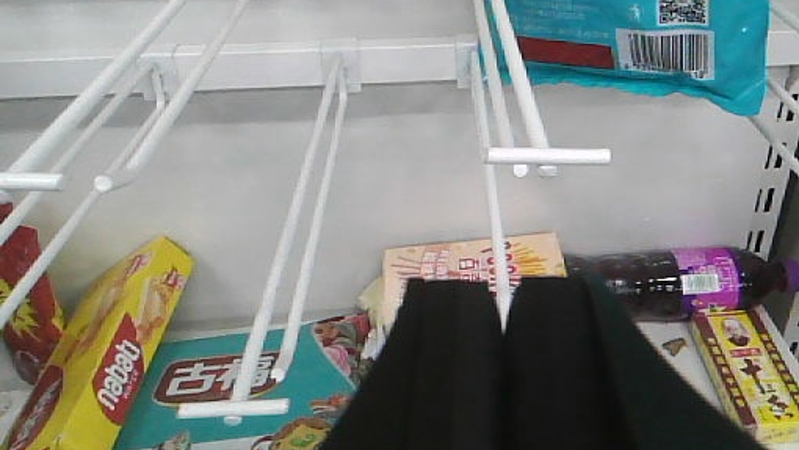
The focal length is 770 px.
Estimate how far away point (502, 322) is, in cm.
10.7
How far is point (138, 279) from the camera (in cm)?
59.2
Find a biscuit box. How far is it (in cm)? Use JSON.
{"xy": [760, 395], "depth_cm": 60.1}
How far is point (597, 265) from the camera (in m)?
0.68
